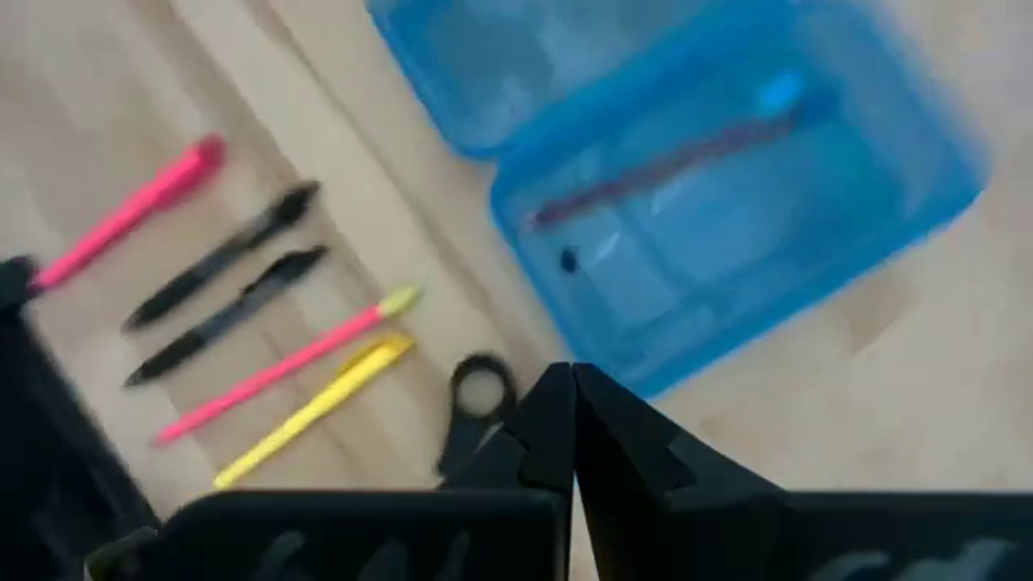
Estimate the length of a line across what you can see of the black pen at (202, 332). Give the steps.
True size: about 12.9 cm
Edge pixels: (133, 385), (319, 246)
Size in pixels = sqrt((319 - 133)^2 + (385 - 246)^2) = 232 px
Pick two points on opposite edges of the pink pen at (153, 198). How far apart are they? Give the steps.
True size: about 12.9 cm
Edge pixels: (45, 289), (221, 143)
Size in pixels = sqrt((221 - 45)^2 + (289 - 143)^2) = 229 px
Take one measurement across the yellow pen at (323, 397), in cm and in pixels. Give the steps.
True size: about 12.9 cm
Edge pixels: (213, 482), (404, 335)
Size in pixels = sqrt((404 - 213)^2 + (482 - 335)^2) = 241 px
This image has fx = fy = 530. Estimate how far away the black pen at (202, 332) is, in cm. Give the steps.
Depth = focal length * true size / size in pixels = 530 * 12.9 / 232 = 29.5 cm
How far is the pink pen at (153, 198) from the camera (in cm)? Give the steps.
Depth = focal length * true size / size in pixels = 530 * 12.9 / 229 = 29.9 cm
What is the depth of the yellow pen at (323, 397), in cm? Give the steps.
Depth = focal length * true size / size in pixels = 530 * 12.9 / 241 = 28.4 cm
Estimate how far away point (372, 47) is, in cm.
30.1
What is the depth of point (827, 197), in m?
0.285
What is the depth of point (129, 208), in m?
0.293
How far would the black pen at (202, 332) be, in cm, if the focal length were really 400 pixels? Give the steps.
Depth = focal length * true size / size in pixels = 400 * 12.9 / 232 = 22.2 cm
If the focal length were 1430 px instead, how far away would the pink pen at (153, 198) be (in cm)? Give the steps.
Depth = focal length * true size / size in pixels = 1430 * 12.9 / 229 = 80.6 cm
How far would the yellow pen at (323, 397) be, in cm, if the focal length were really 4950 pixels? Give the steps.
Depth = focal length * true size / size in pixels = 4950 * 12.9 / 241 = 265.0 cm
